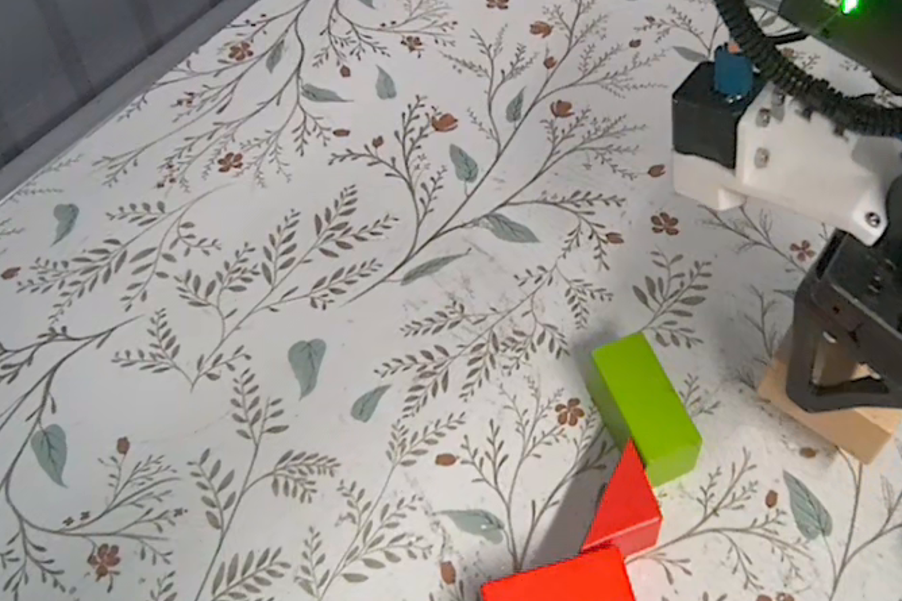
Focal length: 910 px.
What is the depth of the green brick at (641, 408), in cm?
39.7
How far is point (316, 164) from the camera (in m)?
0.54
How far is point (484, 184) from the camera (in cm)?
53.5
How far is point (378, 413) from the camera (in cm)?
44.1
